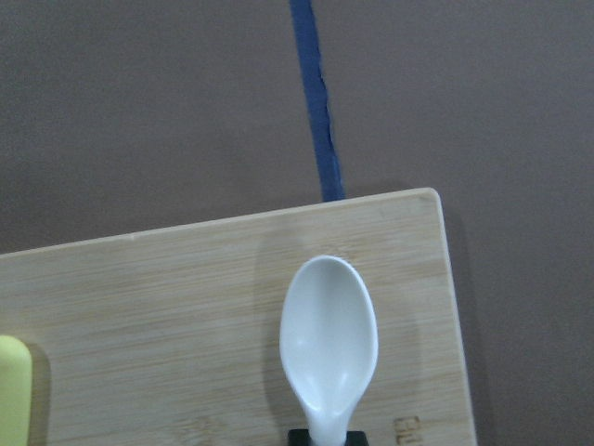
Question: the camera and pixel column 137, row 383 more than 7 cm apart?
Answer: yes

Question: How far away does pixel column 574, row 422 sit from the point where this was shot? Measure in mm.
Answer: 181 mm

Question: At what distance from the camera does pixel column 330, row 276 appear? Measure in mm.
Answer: 155 mm

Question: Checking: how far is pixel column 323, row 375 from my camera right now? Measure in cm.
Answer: 14.9 cm

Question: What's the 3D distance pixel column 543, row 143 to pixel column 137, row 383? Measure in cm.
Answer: 19.2 cm

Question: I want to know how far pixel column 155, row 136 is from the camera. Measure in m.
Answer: 0.183 m

